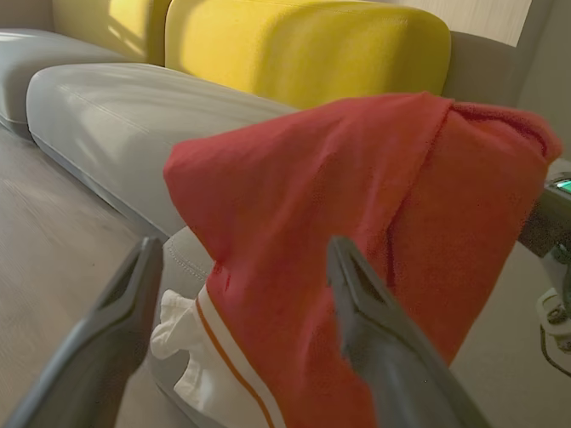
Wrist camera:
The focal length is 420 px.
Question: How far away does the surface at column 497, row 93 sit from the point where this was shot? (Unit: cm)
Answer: 128 centimeters.

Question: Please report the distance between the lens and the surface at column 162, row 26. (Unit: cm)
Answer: 178 centimeters.

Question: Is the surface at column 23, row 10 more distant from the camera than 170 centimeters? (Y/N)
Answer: Y.

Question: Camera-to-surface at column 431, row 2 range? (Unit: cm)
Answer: 132 centimeters.

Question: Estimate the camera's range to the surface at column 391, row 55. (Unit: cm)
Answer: 113 centimeters.

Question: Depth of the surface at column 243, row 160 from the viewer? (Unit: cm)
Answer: 18 centimeters.

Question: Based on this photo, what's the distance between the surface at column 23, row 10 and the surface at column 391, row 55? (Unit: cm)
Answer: 225 centimeters.

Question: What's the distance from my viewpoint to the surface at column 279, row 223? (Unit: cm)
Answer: 18 centimeters.

